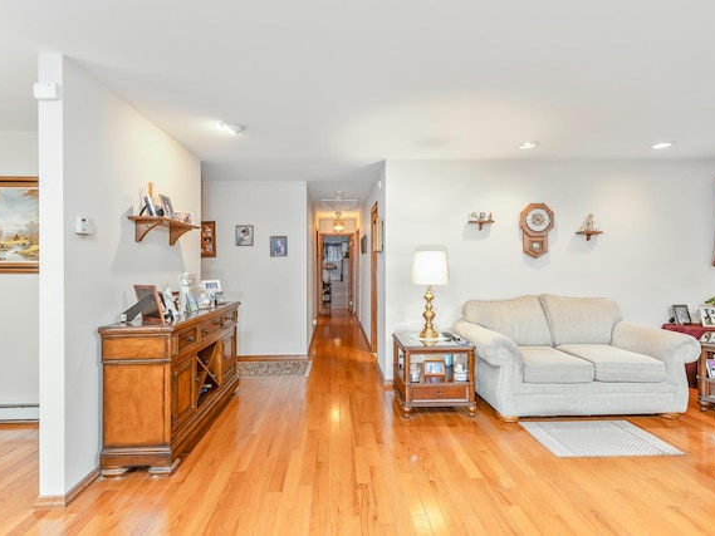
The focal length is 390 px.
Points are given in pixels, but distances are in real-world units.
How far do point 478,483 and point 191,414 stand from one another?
1919 mm

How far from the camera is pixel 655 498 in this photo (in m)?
2.10

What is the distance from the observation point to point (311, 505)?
202cm

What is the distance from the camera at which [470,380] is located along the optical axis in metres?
3.30

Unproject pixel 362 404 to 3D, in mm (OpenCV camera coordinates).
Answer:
(42, 1235, 3496)

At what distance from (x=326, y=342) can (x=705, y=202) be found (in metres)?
5.11

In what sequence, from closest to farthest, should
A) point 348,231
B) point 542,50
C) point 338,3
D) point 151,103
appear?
point 338,3, point 542,50, point 151,103, point 348,231

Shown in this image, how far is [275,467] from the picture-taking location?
2.40 m

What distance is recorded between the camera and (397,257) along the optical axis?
4073 mm

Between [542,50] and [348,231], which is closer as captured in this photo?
[542,50]

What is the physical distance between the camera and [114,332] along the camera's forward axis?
2254mm

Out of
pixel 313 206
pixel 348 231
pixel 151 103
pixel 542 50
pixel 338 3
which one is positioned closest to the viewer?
pixel 338 3

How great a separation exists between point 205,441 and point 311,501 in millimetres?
1101

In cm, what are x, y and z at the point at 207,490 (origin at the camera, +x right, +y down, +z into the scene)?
(-84, 125, 215)

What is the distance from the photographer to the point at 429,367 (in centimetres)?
335

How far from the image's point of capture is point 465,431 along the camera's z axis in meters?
2.97

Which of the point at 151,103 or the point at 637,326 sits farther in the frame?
the point at 637,326

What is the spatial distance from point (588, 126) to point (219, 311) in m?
3.36

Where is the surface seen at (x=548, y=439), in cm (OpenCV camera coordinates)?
(137, 124, 282)

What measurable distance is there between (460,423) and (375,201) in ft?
9.76

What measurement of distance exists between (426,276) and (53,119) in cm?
281

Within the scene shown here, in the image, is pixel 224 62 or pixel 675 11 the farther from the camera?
pixel 224 62

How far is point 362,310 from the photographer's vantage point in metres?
7.30
